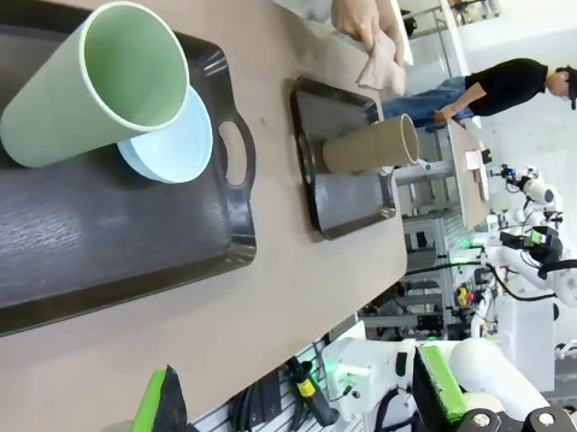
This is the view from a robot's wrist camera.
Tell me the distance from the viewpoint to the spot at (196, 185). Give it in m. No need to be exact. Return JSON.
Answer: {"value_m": 0.51}
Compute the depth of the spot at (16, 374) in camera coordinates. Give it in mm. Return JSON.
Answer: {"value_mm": 297}
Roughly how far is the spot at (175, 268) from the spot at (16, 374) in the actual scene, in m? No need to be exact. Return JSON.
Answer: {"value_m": 0.21}
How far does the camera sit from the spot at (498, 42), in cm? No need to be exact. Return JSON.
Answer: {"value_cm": 336}
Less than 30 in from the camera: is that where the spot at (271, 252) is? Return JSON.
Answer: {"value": true}
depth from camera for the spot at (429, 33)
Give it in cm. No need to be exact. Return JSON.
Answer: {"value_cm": 381}
